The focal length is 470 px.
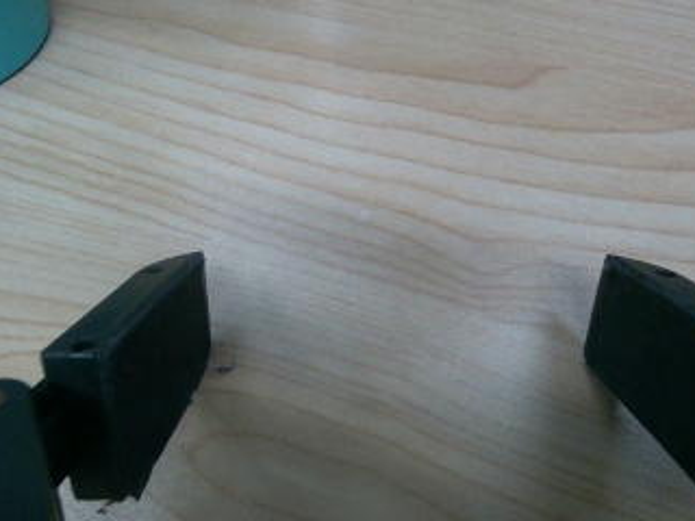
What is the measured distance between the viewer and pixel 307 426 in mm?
97

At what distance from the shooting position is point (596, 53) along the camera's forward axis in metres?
0.144

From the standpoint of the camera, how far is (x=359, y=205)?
120mm

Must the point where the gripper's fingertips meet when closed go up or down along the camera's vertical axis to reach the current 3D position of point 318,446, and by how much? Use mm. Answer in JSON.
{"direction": "down", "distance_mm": 31}

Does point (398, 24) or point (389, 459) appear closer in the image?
point (389, 459)

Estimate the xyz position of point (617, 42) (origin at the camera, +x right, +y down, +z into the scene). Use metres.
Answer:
(0.085, -0.069, 0.146)

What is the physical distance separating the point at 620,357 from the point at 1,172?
0.501 feet

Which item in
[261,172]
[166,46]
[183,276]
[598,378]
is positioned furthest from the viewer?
[166,46]

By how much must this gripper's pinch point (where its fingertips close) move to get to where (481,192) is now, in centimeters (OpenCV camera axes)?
(2.5, -2.4, 0.9)

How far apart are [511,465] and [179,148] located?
112 millimetres

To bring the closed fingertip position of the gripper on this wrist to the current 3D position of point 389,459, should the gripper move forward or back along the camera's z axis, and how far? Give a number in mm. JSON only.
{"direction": "back", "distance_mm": 18}

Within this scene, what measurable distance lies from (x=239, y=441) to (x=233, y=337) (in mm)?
22

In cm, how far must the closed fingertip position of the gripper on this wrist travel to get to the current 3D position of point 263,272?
3.0

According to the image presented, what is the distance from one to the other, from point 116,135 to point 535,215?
11.5 cm

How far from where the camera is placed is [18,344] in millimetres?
104

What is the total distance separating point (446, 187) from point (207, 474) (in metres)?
0.086

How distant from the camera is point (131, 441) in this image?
0.064 m

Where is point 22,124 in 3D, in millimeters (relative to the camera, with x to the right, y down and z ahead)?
(-92, -39, 134)

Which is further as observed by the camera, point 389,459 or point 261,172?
point 261,172

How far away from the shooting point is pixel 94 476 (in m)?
0.062

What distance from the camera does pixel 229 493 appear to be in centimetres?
9.1

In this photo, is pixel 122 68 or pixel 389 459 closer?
pixel 389 459

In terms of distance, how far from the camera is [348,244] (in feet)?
0.378

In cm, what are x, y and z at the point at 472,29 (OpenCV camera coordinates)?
(4.0, -7.4, 15.0)

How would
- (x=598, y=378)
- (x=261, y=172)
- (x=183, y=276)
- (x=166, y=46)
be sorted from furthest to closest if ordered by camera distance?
(x=166, y=46)
(x=261, y=172)
(x=598, y=378)
(x=183, y=276)

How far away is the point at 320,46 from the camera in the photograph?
0.481 feet

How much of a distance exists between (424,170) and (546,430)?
69 mm
